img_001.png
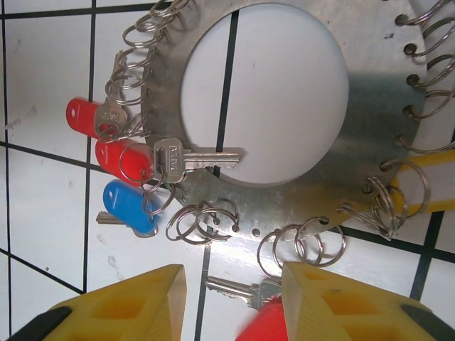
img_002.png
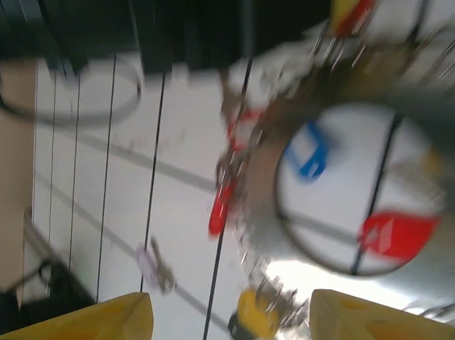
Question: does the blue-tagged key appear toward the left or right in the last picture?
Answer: Right.

